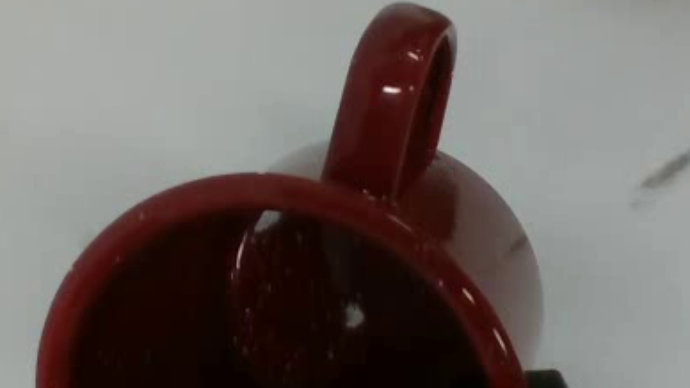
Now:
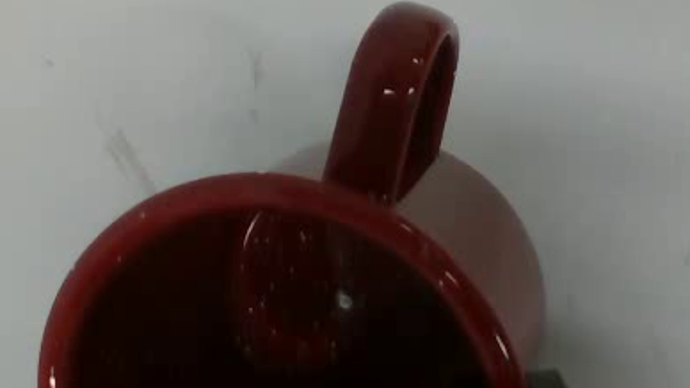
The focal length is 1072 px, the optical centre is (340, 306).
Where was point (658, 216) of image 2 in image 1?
hidden
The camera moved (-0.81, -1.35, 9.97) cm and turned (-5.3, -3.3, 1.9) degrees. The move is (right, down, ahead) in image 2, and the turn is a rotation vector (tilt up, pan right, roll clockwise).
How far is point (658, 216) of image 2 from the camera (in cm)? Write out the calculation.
Match in image 1: hidden, so can't triangulate
Depth ~ 26.5 cm
